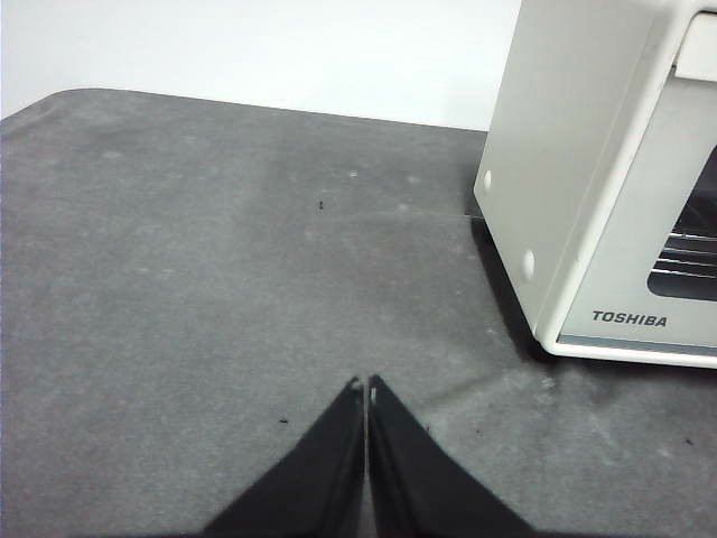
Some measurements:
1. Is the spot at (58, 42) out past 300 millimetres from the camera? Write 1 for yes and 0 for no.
1
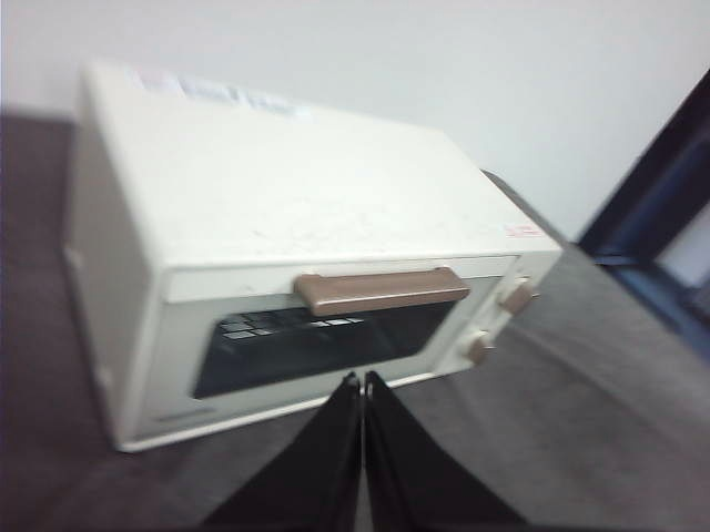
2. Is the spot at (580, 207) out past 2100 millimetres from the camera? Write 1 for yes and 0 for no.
0
